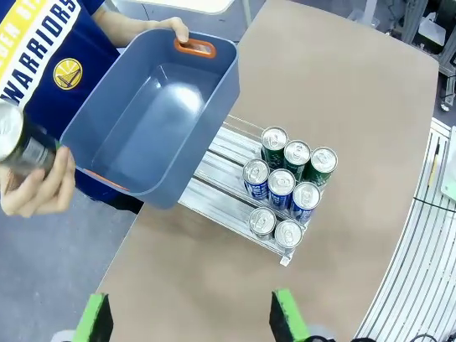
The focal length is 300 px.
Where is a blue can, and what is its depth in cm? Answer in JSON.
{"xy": [256, 171], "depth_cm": 55.7}
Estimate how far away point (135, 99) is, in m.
0.54
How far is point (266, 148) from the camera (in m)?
0.57
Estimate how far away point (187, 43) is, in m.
0.46
